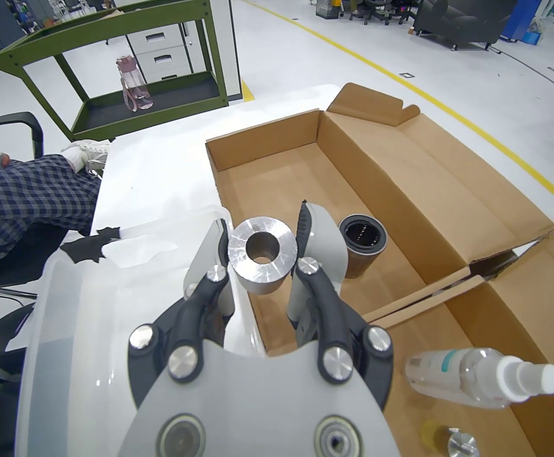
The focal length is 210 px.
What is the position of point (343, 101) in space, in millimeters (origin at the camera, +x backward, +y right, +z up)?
(-356, 130, 209)

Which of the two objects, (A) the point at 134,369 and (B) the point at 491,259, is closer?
(A) the point at 134,369

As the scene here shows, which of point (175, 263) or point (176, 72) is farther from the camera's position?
point (176, 72)

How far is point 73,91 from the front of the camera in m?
2.24

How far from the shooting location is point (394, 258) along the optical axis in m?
0.27

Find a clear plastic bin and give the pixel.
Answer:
(65, 303)

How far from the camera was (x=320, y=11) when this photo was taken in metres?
3.40

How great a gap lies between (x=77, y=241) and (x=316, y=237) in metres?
0.25

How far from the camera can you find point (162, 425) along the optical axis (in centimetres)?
4.5

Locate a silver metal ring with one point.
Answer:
[262, 255]

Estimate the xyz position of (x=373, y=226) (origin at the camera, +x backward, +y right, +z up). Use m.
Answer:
(-0.220, 0.112, -0.007)

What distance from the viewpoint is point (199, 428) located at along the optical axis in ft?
0.15

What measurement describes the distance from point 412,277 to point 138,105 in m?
1.23

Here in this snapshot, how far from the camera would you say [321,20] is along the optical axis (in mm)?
3263

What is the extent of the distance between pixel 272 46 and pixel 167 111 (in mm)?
2565

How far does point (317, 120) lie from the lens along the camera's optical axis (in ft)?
1.22

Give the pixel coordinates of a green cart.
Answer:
(143, 78)

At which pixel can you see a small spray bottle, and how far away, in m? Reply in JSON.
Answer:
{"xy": [458, 376], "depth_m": 0.130}

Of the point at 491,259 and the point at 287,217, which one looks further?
the point at 287,217

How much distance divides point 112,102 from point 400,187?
1.32 m

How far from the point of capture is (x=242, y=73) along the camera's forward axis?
2129 mm

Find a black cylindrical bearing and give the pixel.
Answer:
(362,242)
